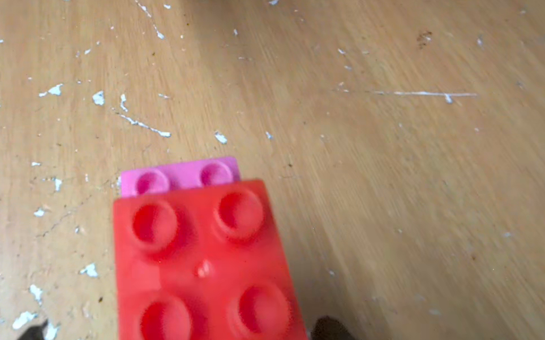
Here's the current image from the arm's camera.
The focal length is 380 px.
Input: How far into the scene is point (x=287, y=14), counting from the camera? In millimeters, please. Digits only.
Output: 248
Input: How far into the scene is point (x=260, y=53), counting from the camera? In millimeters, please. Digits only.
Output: 228
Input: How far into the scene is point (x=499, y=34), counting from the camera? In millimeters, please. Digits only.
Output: 275
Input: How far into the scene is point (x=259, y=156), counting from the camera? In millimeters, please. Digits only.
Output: 196
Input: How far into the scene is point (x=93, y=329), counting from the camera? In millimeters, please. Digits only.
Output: 143
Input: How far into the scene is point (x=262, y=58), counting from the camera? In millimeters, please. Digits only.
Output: 226
